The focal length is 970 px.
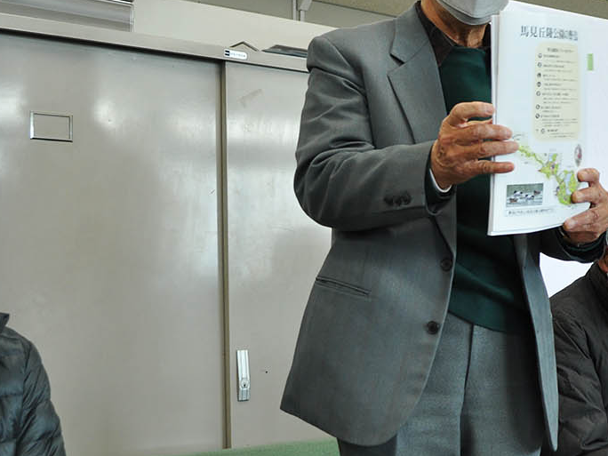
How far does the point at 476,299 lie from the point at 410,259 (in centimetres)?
14

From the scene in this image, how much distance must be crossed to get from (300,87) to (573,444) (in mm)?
1903

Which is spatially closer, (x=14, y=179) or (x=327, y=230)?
(x=14, y=179)

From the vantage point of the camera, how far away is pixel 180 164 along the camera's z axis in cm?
340

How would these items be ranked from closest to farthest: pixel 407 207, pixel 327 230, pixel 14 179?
1. pixel 407 207
2. pixel 14 179
3. pixel 327 230

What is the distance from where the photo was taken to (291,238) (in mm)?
3537

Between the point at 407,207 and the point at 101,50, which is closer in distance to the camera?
the point at 407,207

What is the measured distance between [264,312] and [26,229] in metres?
0.84

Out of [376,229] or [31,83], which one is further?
[31,83]

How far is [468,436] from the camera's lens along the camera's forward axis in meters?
1.53

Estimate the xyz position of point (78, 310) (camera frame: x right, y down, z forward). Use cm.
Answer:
(-71, 27, 317)

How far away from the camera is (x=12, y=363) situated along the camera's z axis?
1.63 m

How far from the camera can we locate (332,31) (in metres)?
1.65

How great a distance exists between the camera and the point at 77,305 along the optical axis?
3.17 metres

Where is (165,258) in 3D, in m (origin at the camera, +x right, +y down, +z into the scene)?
(-0.46, 0.10, 3.33)

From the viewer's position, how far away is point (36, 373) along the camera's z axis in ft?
5.47

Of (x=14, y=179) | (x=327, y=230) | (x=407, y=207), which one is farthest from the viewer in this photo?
(x=327, y=230)

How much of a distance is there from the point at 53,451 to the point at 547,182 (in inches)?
36.9

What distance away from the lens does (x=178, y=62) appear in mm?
3428

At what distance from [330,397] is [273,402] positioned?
204cm

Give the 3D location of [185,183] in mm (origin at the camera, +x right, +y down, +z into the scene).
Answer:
(-401, -149, 3398)

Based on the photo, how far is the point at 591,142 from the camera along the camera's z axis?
3446mm

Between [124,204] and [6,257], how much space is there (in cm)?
41
